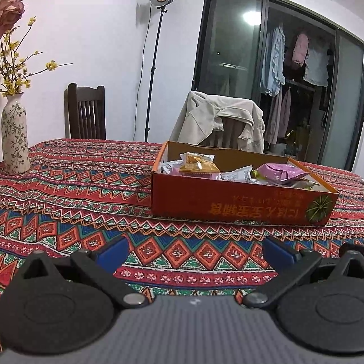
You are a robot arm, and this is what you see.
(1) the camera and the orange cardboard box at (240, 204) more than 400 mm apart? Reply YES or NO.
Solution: NO
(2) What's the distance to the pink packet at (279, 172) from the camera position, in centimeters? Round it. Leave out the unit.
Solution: 33
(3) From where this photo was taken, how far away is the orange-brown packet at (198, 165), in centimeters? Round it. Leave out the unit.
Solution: 33
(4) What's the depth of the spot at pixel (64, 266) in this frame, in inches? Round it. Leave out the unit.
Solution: 3
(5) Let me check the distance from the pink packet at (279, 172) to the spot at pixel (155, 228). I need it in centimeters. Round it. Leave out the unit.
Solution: 23
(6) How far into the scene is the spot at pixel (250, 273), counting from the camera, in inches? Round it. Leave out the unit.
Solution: 9
